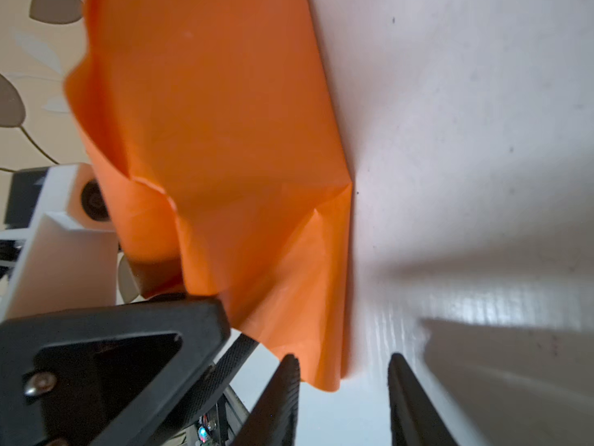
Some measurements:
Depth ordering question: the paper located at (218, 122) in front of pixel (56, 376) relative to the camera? yep
